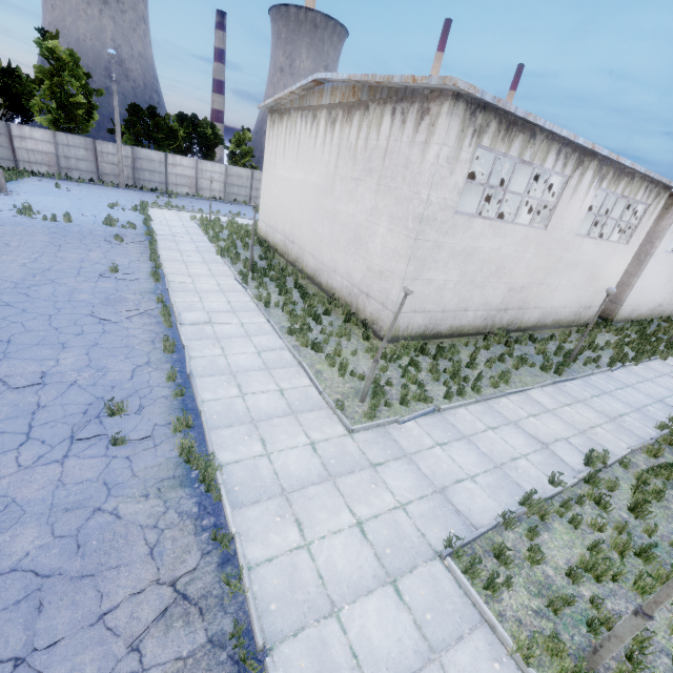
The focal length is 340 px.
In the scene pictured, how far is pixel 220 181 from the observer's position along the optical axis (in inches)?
1453

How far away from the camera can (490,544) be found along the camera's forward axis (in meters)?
5.93

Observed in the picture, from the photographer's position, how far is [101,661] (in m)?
3.80

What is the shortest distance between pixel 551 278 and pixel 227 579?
57.6 ft

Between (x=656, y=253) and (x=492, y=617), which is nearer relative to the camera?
(x=492, y=617)

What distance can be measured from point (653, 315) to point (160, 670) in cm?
3420

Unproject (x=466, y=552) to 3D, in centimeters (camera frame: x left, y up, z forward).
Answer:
(-212, -353, 549)

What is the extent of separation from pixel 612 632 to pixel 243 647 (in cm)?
474

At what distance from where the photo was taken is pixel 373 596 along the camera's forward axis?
16.2ft

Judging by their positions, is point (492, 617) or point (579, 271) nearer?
point (492, 617)

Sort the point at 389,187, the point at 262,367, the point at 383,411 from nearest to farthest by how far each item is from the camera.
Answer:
1. the point at 383,411
2. the point at 262,367
3. the point at 389,187

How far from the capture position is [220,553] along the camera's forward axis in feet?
16.6

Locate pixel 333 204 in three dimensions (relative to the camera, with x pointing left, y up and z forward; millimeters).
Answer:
(119, 5981, 15250)

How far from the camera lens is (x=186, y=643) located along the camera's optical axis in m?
4.09

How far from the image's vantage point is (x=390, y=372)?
10.9 m

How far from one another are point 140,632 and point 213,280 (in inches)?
516

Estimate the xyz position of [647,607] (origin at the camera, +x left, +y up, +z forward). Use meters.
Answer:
(-3.82, -3.33, 4.14)

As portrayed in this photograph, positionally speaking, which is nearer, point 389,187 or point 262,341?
point 262,341

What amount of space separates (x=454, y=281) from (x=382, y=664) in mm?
11381

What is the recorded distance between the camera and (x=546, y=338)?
54.9ft

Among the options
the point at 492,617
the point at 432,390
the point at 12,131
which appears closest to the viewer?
the point at 492,617

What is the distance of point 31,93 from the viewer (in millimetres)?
31375

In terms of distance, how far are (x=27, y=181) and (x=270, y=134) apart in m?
20.9
